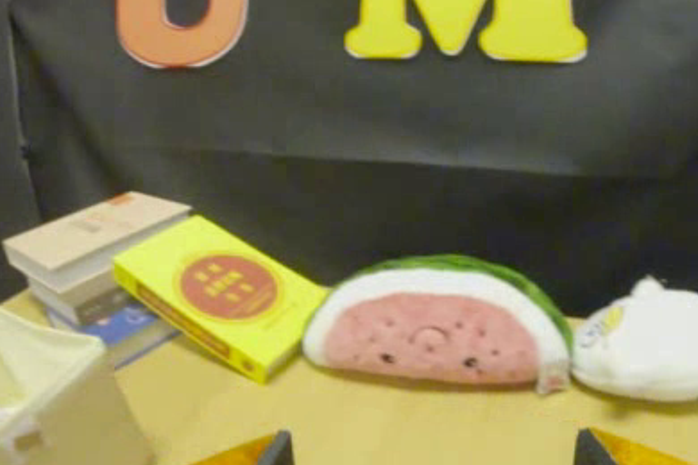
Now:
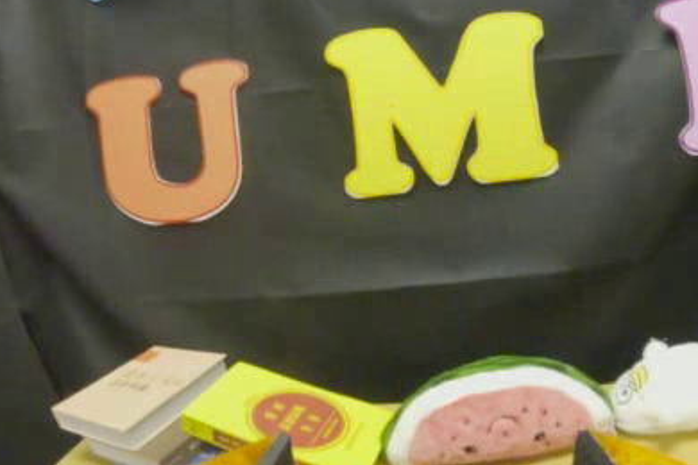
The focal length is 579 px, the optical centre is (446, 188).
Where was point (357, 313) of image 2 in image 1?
[335, 188]
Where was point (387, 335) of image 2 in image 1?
[362, 214]
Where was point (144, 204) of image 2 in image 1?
[148, 46]
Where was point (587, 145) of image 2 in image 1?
[623, 36]
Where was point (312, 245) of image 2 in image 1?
[303, 104]
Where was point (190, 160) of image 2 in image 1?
[197, 4]
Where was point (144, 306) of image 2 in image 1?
[132, 151]
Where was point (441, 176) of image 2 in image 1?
[450, 44]
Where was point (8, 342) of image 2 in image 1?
[5, 178]
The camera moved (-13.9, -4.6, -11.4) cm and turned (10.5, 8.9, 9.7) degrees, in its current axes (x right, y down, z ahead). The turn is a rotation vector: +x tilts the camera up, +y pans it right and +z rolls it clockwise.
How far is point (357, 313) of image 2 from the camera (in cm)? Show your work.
In image 1: (335, 188)
Lens distortion: too large to triangulate
Depth: about 94.4 cm
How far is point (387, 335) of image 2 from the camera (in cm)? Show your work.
In image 1: (362, 214)
Lens distortion: too large to triangulate
Depth: about 94.5 cm
